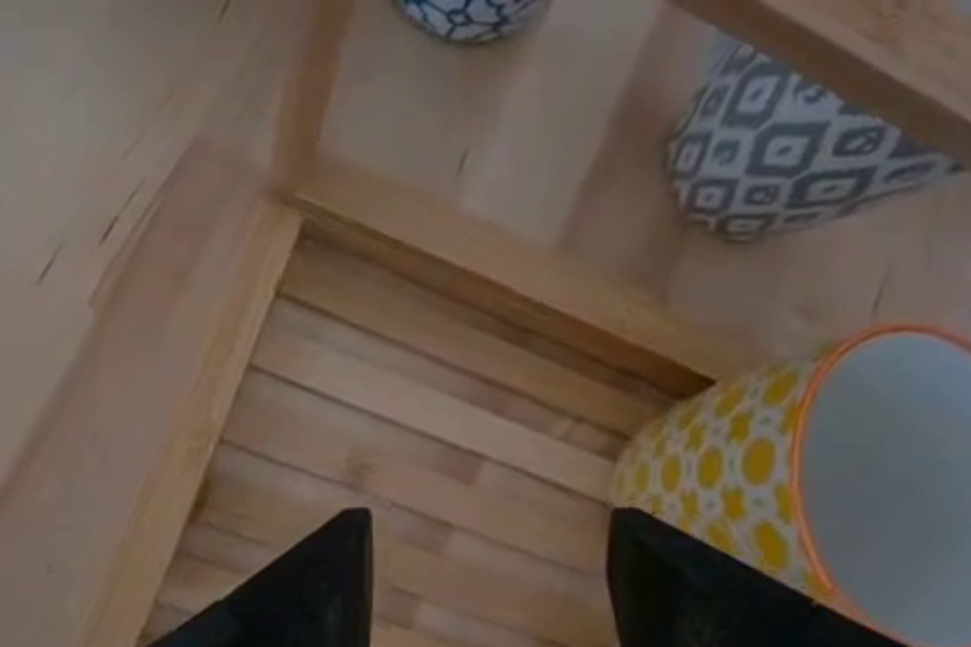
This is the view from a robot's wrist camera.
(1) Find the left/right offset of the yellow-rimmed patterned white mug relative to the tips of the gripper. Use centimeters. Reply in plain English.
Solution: From here, 11.5 centimetres to the right.
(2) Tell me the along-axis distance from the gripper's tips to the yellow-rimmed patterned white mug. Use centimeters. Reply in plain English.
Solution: Estimated 10.9 centimetres.
